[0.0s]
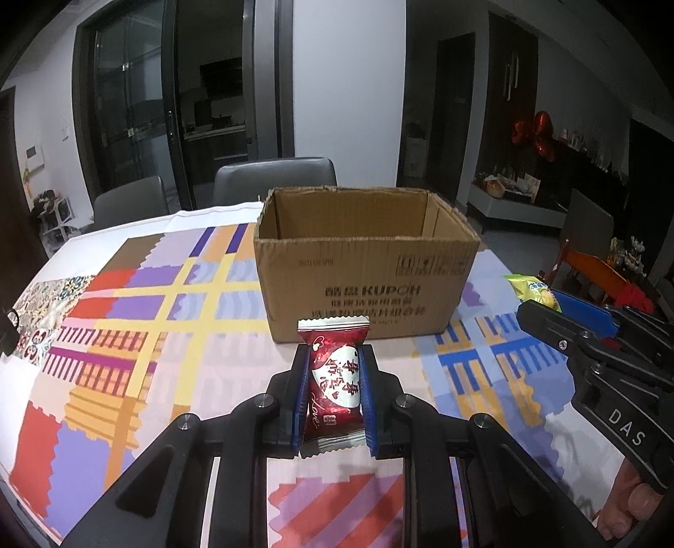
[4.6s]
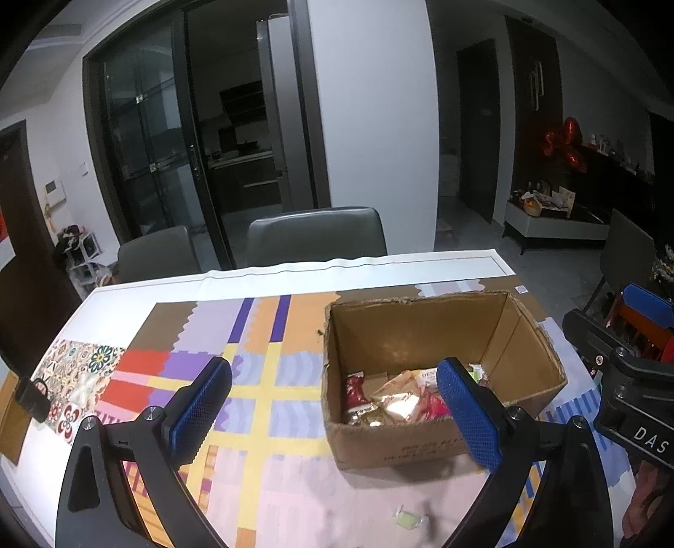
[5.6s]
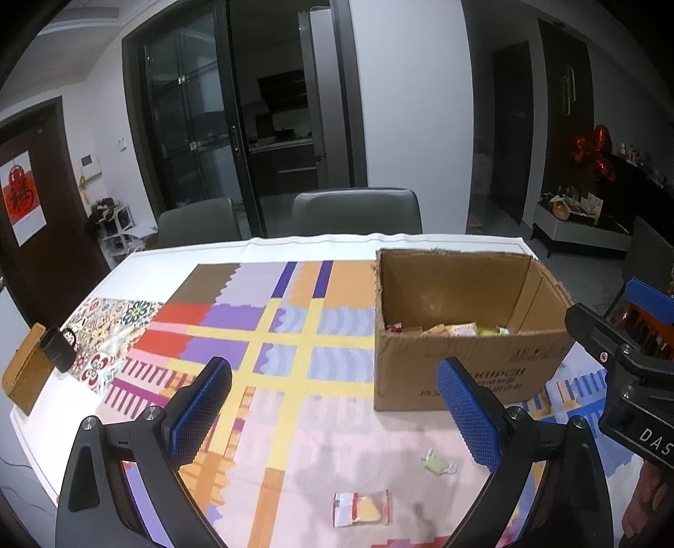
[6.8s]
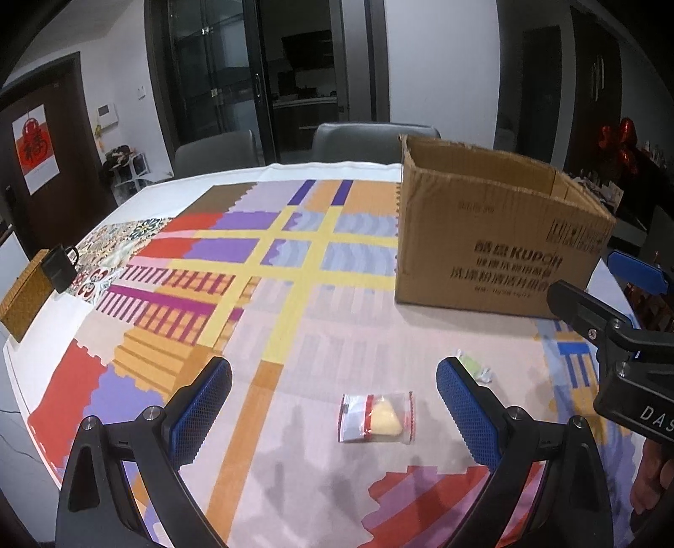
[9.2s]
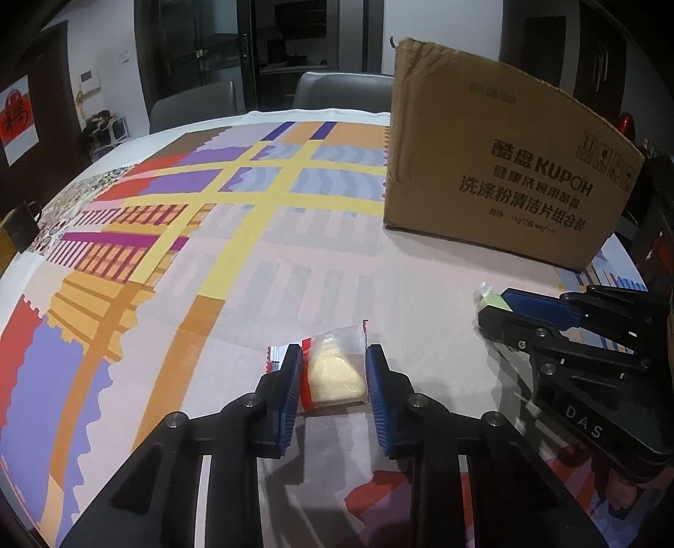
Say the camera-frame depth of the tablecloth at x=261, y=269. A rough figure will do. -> It's about 18 centimeters away.
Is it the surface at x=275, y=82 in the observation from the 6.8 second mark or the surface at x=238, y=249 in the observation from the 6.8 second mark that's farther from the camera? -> The farther one is the surface at x=275, y=82 in the observation from the 6.8 second mark.
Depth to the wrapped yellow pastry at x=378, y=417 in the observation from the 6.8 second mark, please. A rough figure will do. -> It's roughly 18 centimeters from the lens.
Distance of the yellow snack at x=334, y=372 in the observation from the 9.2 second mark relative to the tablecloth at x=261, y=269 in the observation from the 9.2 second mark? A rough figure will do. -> Straight line: 10 centimeters.
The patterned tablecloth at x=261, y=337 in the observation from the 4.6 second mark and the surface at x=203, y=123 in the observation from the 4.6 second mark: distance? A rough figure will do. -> Somewhere around 369 centimeters.
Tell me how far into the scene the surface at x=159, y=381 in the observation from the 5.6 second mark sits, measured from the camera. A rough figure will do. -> Maybe 35 centimeters.
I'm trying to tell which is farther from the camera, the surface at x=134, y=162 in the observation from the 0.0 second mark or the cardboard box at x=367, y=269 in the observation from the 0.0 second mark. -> The surface at x=134, y=162 in the observation from the 0.0 second mark is further away.
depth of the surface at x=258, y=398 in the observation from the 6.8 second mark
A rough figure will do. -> Approximately 21 centimeters.
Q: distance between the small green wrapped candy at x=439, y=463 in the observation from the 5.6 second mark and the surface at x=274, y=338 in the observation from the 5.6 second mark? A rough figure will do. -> 32 centimeters
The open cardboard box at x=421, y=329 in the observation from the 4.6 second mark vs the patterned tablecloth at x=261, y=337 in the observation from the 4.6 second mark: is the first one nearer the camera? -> yes
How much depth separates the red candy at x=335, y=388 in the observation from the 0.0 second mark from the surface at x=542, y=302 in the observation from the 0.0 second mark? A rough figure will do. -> The gap is 2 centimeters.
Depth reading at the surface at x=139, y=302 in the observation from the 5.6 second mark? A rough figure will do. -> Approximately 56 centimeters.
